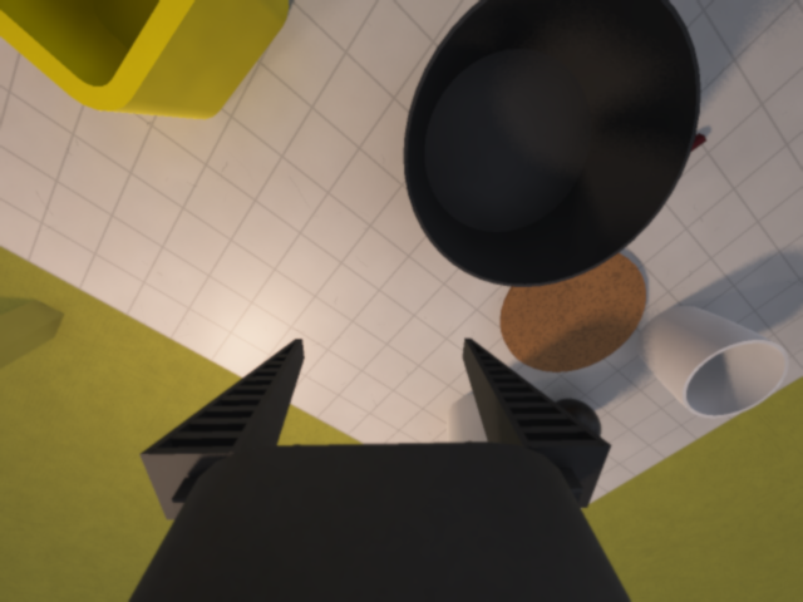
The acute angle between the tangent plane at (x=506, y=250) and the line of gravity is 15 degrees.
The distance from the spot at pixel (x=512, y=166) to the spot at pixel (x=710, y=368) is 21.4 centimeters.
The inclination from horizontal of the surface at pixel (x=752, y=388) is 89 degrees.
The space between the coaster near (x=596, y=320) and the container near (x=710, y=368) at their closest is 0.8 centimeters.
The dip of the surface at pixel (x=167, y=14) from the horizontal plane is 0 degrees.
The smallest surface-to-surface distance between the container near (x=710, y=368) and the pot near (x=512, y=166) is 10.6 centimeters.
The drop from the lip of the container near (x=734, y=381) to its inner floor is 4.8 centimeters.
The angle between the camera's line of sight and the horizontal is 64 degrees.
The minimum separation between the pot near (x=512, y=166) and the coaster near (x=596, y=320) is 2.6 centimeters.
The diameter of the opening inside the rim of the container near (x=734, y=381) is 5.7 centimeters.
